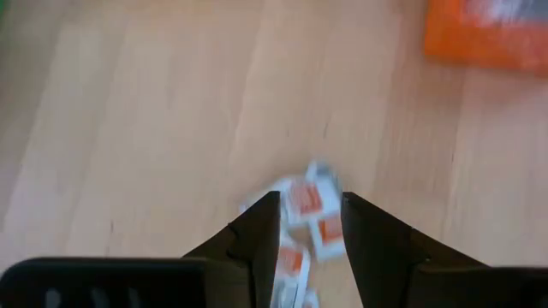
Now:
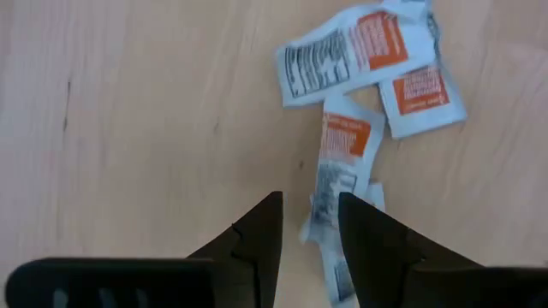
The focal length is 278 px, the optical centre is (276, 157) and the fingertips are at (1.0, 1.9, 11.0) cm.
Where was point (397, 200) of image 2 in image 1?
[326, 300]
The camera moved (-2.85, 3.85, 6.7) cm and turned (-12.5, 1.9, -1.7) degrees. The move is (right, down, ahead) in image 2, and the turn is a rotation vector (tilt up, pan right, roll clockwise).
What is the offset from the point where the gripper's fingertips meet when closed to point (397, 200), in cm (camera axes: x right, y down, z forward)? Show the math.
In image 1: (326, 300)
Lens distortion: small
With the camera's turn undone = (326, 300) rotated by (12.5, -1.9, 1.7) degrees = (310, 231)
Parallax in x = 310 - 397 = -87 px
Pixels from centre = 310 - 276 = 34 px
Depth = (focal length * move right - pixels from centre * move ahead) / parallax = (278 * (-2.85) - 34 * 6.7) / (-87) = (-792.3 - 227.8) / (-87) = -1020.1 / (-87) = 11.7 cm
Right of the camera = (x - centre x) * depth / focal length = (397 - 276) * 11.7 / 278 = 5.1 cm
Down from the camera = (y - centre y) * depth / focal length = (200 - 157) * 11.7 / 278 = 1.8 cm
From the fingertips = (right, down, depth) - fingertips = (5.1, 1.8, 11.7) - (1.0, 1.9, 11.0) = (4.1, -0.1, 0.7) cm
Is that point where the fingertips would close? maybe
